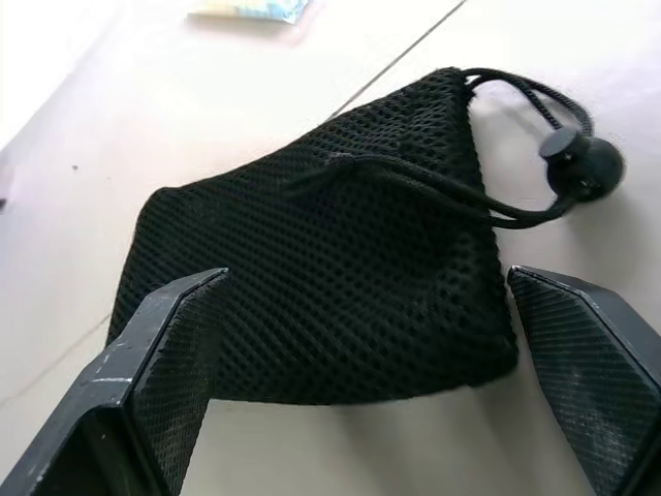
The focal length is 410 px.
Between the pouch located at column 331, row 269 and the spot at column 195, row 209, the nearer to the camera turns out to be the pouch located at column 331, row 269.
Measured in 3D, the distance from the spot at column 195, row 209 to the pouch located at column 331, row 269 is 8.4 centimeters.
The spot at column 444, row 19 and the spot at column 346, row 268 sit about 11.0 centimeters from each other.
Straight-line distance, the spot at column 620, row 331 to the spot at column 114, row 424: 7.8 centimeters.
